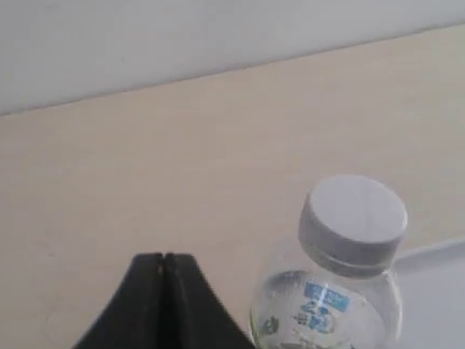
Operator question: is the cap at (354,219) on the right of the gripper? Yes
can u tell if the bottle at (326,307) is left or right of gripper Right
